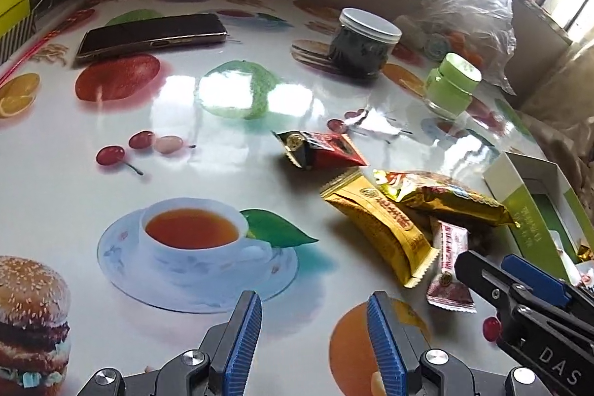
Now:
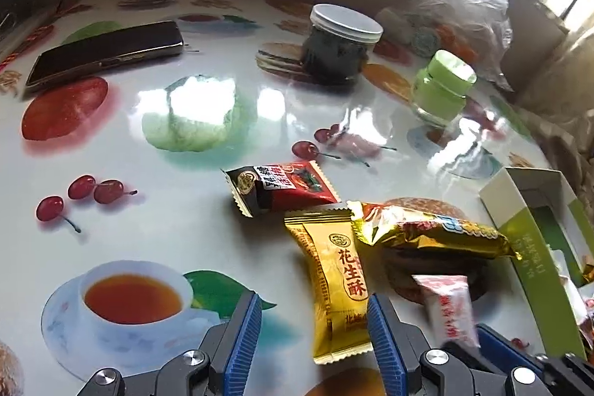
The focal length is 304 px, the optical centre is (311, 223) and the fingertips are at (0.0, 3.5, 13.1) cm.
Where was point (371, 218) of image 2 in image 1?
[395, 182]
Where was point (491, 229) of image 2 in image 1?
[493, 199]
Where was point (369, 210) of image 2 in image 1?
[392, 176]
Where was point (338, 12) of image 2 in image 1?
[363, 15]
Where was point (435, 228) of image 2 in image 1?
[447, 193]
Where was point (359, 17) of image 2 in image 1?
[381, 21]
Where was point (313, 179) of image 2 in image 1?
[346, 147]
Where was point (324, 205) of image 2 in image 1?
[356, 168]
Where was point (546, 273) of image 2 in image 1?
[543, 242]
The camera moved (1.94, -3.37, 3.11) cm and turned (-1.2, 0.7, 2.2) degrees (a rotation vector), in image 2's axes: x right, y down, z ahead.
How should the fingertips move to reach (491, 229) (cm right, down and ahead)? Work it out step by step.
In image 1: (493, 199)
Lens distortion: too large to triangulate
Estimated depth ≈ 18.6 cm
Right of the camera ≈ 12.6 cm
Down from the camera ≈ 0.4 cm
From the fingertips = (right, down, depth) - fingertips = (12.6, 0.4, 18.6) - (0.0, 3.5, 13.1) = (12.6, -3.1, 5.5) cm
If I closed now, would that point be between the fingertips? no
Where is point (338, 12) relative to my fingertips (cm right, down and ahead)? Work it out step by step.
In image 1: (363, 15)
Lens distortion: too large to triangulate
Estimated depth ≈ 23.8 cm
Right of the camera ≈ 2.6 cm
Down from the camera ≈ -20.1 cm
From the fingertips = (right, down, depth) - fingertips = (2.6, -20.1, 23.8) - (0.0, 3.5, 13.1) = (2.6, -23.6, 10.7) cm
If I closed now, would that point be between the fingertips? no
